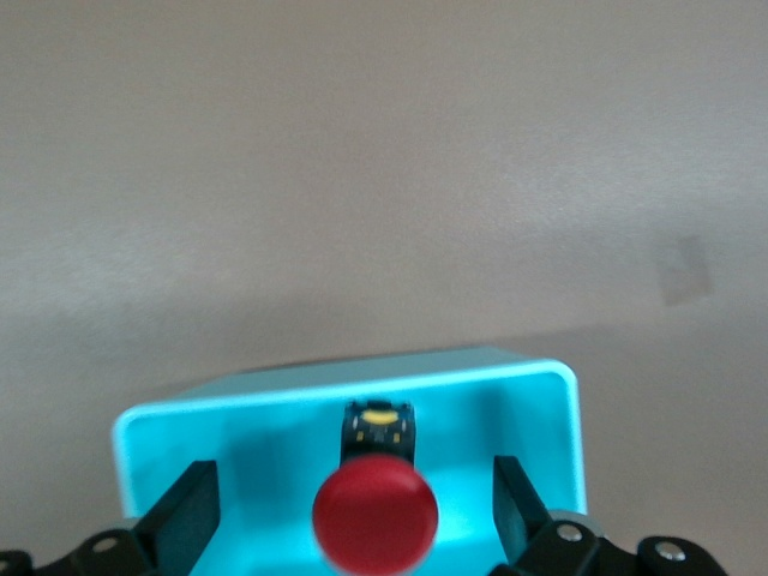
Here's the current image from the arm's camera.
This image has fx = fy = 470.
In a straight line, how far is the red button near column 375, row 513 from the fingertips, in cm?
From the end effector fingertips to the red button near column 375, row 513 it is 3.1cm.
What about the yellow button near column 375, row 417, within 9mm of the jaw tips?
No
